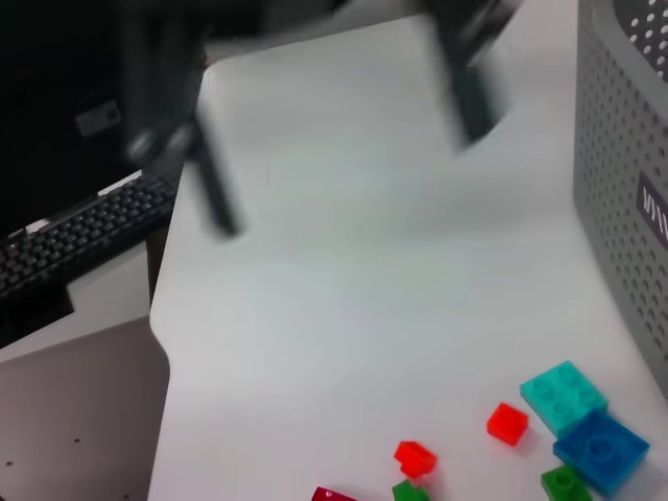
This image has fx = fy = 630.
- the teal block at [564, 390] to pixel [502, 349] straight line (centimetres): 5
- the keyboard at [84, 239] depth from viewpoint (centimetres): 87
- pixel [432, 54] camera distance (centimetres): 64
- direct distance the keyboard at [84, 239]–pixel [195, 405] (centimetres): 56
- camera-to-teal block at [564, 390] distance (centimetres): 33
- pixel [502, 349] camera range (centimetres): 37
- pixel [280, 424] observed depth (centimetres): 36
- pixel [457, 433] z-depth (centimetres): 34
